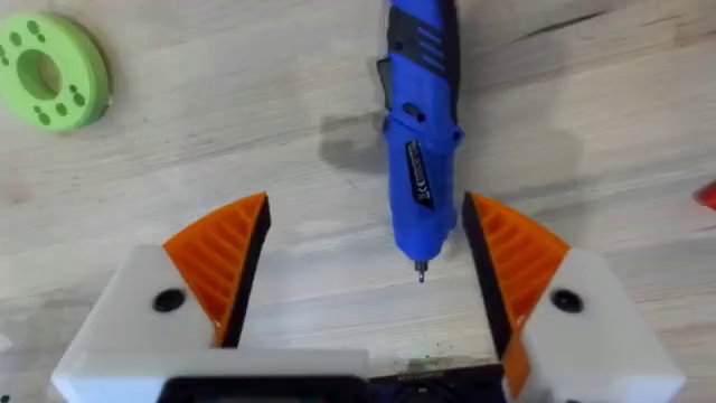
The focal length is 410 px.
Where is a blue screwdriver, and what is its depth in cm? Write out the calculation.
Position in the image: (420, 133)
Edges: (386, 141), (461, 139)
Span in pixels = √((461 − 386)² + (141 − 139)²) = 75 px
True span ≈ 5.2 cm
Depth = focal length × true span / span in pixels = 410 × 5.2 / 75 = 28.4 cm
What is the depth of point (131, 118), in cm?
33.9
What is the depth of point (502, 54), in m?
0.289
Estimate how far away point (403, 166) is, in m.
0.284
